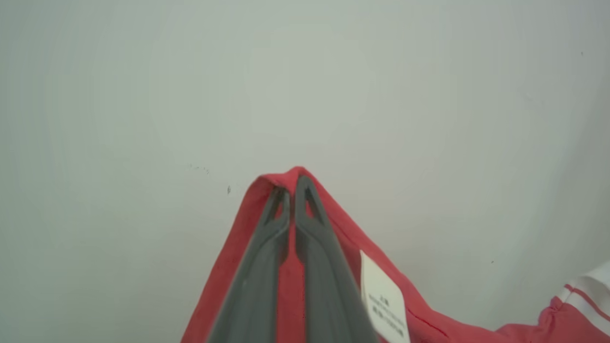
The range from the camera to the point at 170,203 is 280 mm.
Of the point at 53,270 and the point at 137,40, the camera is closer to the point at 53,270.
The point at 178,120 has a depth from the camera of 260 mm.
